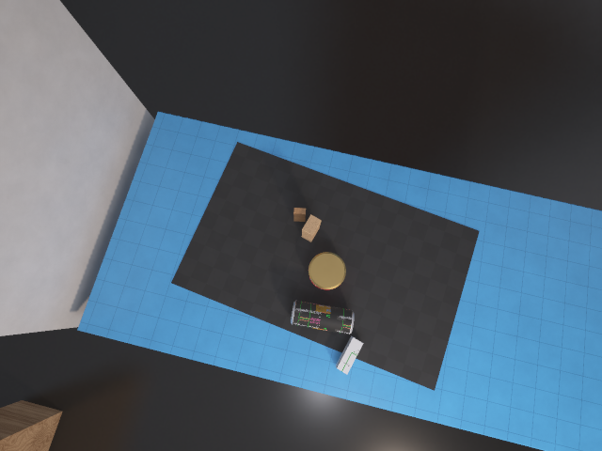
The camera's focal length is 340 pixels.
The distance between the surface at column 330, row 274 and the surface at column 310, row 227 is 12 cm.
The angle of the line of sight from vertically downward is 13 deg.
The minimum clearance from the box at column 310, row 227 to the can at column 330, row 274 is 4 cm.
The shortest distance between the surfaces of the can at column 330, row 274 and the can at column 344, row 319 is 3 cm.
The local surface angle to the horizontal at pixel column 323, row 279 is 0 deg.
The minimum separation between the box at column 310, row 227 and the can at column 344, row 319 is 14 cm.
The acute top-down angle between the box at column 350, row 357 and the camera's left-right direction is 60 deg.
